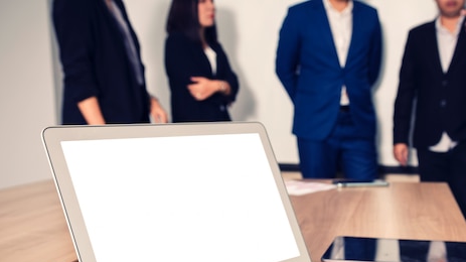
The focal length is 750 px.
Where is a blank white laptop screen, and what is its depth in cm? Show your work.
Position in the image: (186, 204)
Opposite edges: (80, 204), (287, 218)
Apparent size = sqrt((287 - 80)^2 + (218 - 204)^2) = 207 px
Physical size ≈ 26.0 cm
Distance = focal length * physical size / apparent size = 750 * 26.0 / 207 = 94.2 cm
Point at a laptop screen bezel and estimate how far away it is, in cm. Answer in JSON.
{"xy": [87, 245], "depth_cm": 84.9}
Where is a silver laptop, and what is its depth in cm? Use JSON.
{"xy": [214, 259], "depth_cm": 93.9}
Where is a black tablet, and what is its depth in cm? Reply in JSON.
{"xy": [406, 254], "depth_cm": 112.5}
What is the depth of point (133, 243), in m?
0.886
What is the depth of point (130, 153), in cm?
92.8
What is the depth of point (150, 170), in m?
0.938
